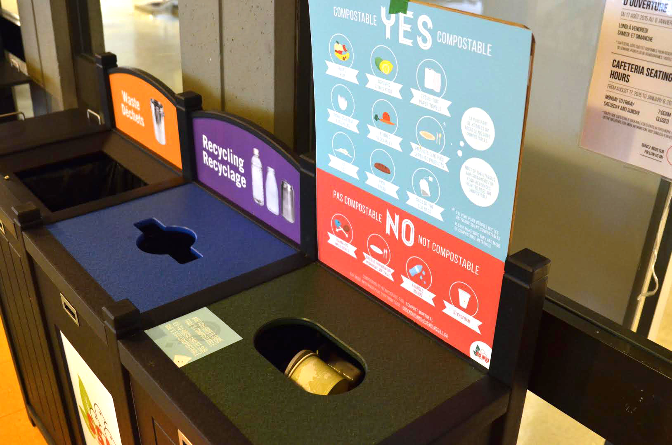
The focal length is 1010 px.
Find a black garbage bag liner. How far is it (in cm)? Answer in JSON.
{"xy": [79, 181], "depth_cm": 289.2}
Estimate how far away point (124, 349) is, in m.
2.021
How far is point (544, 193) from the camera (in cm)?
218.3
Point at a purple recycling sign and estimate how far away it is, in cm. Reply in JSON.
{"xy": [249, 174], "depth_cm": 241.4}
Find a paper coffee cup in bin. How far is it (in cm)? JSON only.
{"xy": [315, 374], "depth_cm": 203.0}
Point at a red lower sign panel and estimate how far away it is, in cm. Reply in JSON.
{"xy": [410, 266], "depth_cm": 203.1}
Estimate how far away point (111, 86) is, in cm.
292.1
